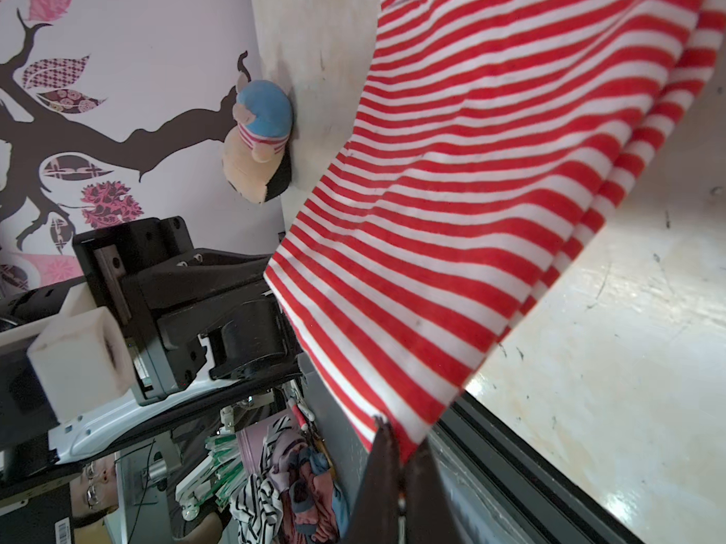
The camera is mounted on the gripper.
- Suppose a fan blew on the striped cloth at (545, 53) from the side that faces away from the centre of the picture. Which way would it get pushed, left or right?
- Left
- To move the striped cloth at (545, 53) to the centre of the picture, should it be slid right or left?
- Left
